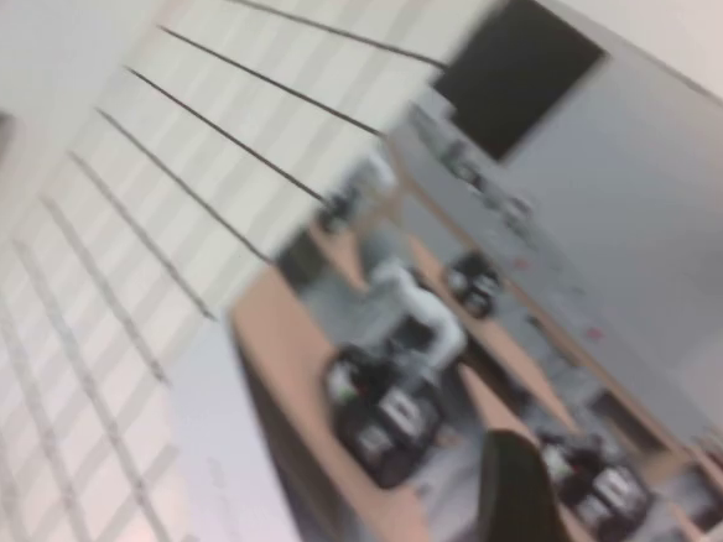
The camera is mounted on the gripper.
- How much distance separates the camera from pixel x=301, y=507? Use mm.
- Around 288 mm.
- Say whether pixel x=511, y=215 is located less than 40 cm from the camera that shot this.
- Yes.
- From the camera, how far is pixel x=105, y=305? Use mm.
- Around 453 mm.
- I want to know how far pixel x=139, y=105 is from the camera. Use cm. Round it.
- I'd say 53 cm.
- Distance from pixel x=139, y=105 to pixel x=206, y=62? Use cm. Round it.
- Around 7 cm.
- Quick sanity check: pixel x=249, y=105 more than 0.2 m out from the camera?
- Yes.
